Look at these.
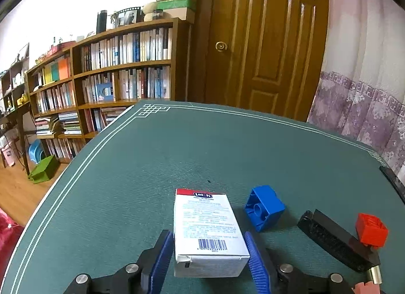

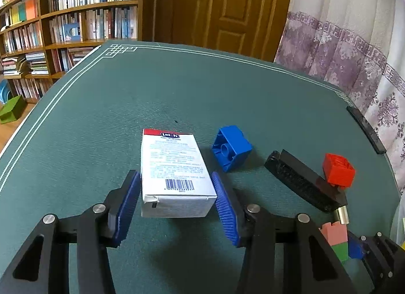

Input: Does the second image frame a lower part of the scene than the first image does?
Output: Yes.
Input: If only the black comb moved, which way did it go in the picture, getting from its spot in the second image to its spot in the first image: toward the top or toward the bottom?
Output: Toward the bottom.
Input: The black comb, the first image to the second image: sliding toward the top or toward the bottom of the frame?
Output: Toward the top.
